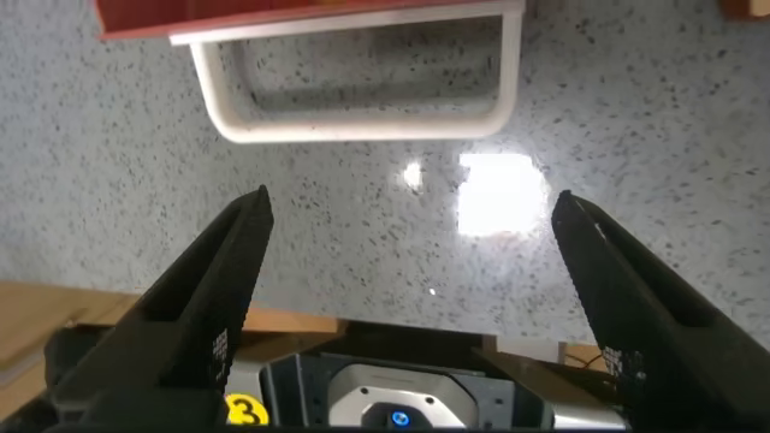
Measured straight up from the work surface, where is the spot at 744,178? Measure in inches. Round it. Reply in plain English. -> It's 0 inches up.
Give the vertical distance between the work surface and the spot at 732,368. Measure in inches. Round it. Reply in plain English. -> It's 6 inches up.
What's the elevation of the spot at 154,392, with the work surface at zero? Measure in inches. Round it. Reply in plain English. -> Its height is 7 inches.
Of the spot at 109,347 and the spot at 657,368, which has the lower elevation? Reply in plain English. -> The spot at 657,368 is lower.
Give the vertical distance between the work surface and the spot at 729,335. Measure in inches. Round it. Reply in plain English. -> Its height is 6 inches.
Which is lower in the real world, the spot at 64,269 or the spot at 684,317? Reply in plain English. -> It's the spot at 64,269.
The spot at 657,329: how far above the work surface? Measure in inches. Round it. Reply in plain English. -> Its height is 6 inches.
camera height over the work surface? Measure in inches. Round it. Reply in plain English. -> It's 8 inches up.
